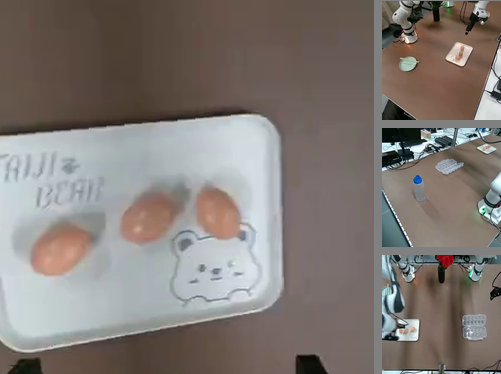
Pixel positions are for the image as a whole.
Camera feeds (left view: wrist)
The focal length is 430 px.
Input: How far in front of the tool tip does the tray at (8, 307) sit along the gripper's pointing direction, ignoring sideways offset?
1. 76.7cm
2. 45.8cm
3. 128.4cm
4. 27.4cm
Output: 4. 27.4cm
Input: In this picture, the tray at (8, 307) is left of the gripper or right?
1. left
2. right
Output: 1. left
